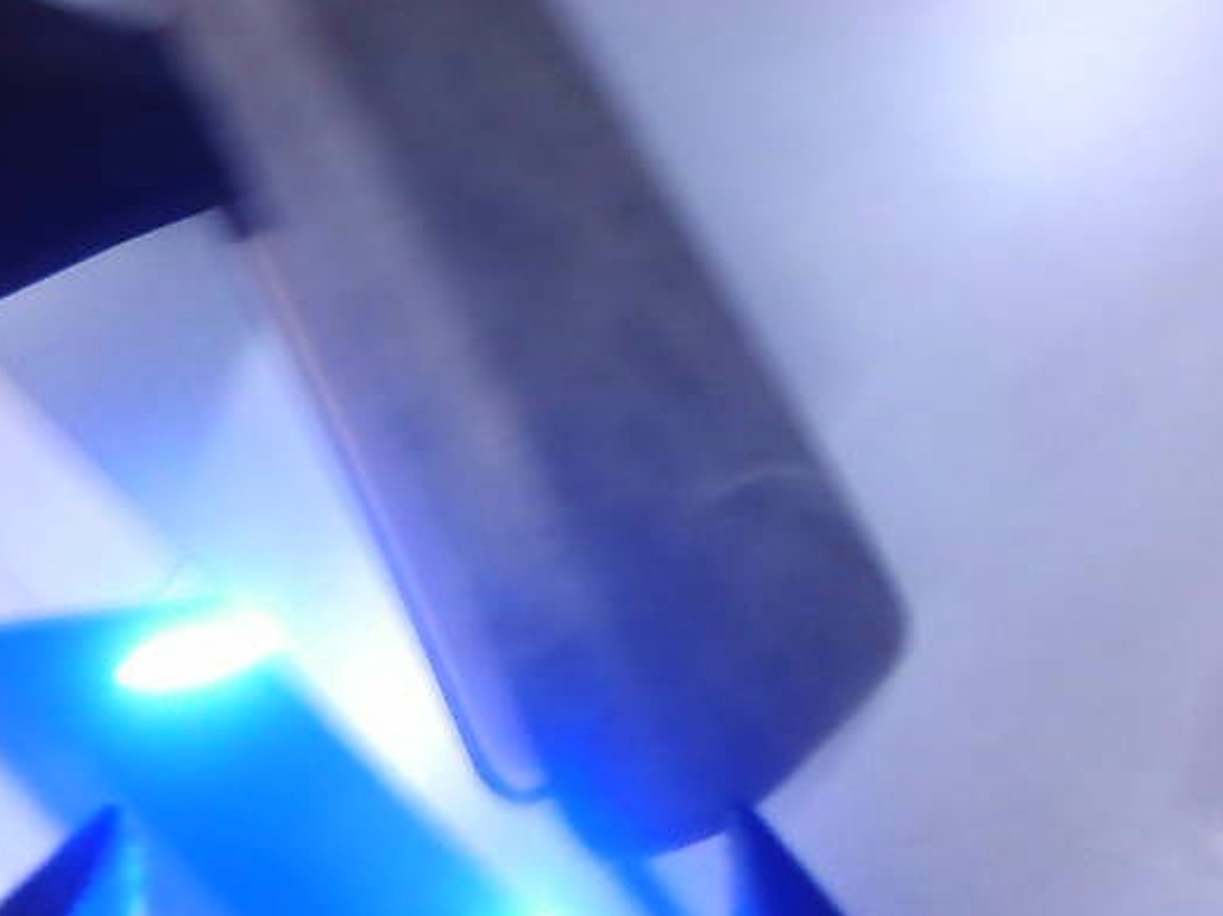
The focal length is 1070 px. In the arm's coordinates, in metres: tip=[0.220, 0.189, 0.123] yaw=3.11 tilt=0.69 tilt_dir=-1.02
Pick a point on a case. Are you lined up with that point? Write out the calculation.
Case: at (707, 610)
Going straight down, the gripper lands at: (678, 643)
Error right in the image: about 0.003 m
Error up in the image: about 0.005 m
Image right, in the arm's axes = (cos(yaw), sin(yaw)) = (cos(3.11), sin(3.11)) = (-1.000, 0.032)
Image up, in the arm's axes = (-sin(yaw), cos(yaw)) = (-0.032, -1.000)
Move = error right * image right + error up * image up = 0.003 * (-1.000, 0.032) + 0.005 * (-0.032, -1.000) = (-0.003, -0.005) m
New position = tip + move = (0.220, 0.189) + (-0.003, -0.005) = (0.217, 0.184) m
Distance to move = sqrt((-0.003)^2 + (-0.005)^2) = 0.006 m
Lined up (within 0.02 m)? 0.006 < 0.02, so yes
